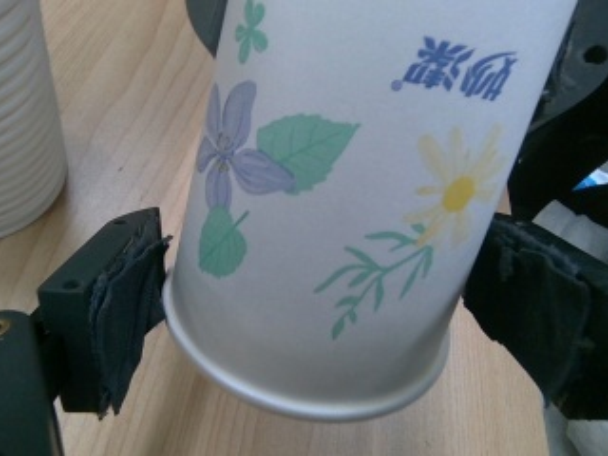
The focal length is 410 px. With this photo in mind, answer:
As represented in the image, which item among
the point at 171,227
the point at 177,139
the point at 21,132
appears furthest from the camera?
the point at 177,139

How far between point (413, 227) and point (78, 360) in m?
0.056

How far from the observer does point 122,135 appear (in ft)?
0.623

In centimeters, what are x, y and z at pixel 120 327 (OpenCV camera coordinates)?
(-3.1, 1.7, 6.8)

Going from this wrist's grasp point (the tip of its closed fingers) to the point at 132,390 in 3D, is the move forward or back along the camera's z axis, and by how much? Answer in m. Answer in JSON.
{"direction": "forward", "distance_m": 0.028}

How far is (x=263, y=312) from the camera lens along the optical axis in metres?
0.069

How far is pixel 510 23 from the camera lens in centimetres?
5.7

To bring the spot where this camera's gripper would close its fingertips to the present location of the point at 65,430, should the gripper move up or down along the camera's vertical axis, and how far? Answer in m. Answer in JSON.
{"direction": "down", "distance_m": 0.059}

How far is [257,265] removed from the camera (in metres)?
0.066

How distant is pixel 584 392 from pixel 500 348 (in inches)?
6.18

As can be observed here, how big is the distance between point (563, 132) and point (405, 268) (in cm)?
37.1

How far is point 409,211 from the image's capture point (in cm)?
6.2

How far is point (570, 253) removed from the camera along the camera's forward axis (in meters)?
0.075

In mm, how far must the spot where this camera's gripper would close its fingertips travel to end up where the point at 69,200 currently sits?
114

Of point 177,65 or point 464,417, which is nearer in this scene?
point 464,417

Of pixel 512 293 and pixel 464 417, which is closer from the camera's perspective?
pixel 512 293

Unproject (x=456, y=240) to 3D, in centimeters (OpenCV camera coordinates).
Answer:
(2.4, 0.2, 6.8)

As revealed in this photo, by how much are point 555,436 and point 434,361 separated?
19.0 cm

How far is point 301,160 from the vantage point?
2.32 inches

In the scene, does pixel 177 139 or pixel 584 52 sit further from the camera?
pixel 177 139

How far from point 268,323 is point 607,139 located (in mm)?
392

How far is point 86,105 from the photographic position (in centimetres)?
19.0

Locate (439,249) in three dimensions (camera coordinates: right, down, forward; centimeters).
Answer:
(2.1, 0.3, 6.7)

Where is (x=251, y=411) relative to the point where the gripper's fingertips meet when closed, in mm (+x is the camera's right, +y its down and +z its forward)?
(-21, 61, 40)

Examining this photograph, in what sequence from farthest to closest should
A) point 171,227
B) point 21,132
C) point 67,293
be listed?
point 171,227
point 21,132
point 67,293

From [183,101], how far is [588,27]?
18.3cm

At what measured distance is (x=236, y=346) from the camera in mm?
72
